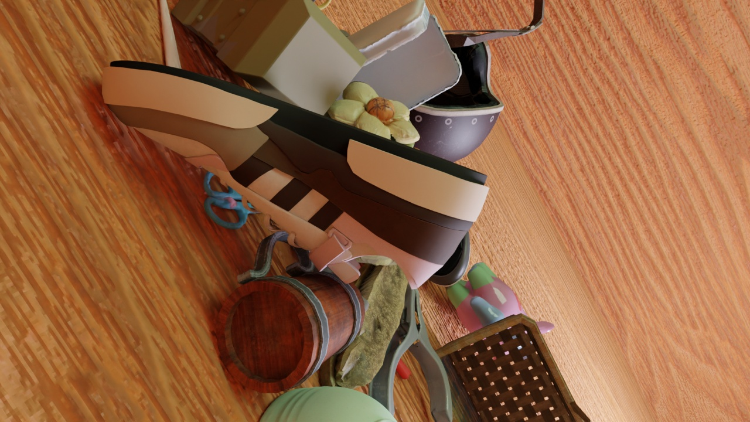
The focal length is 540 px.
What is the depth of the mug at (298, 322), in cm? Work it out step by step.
Edge pixels: (333, 273), (244, 386)
Actual size parallel to the image plane ≈ 11.4 cm
Size in the image = sqrt((333 - 244)^2 + (386 - 273)^2) = 144 px
Distance = focal length * actual size / size in the image = 540 * 11.4 / 144 = 42.8 cm
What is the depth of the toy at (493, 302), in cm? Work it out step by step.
Edge pixels: (473, 264), (548, 332)
Actual size parallel to the image plane ≈ 15.7 cm
Size in the image = sqrt((548 - 473)^2 + (332 - 264)^2) = 101 px
Distance = focal length * actual size / size in the image = 540 * 15.7 / 101 = 83.9 cm
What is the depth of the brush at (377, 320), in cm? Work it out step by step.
Edge pixels: (392, 263), (344, 387)
Actual size parallel to the image plane ≈ 13.5 cm
Size in the image = sqrt((392 - 344)^2 + (387 - 263)^2) = 133 px
Distance = focal length * actual size / size in the image = 540 * 13.5 / 133 = 54.8 cm
